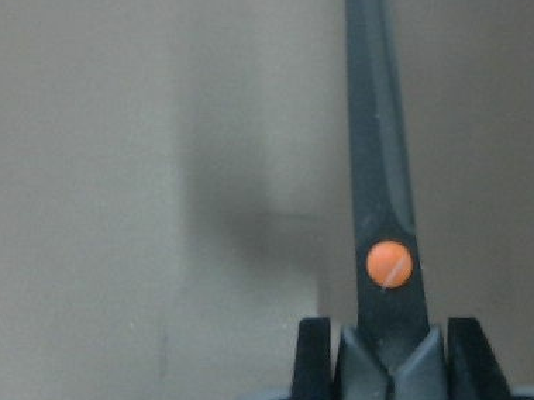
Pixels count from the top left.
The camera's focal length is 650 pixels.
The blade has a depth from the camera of 144 millimetres.
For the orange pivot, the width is 10 millimetres.
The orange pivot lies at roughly 146 millimetres from the camera.
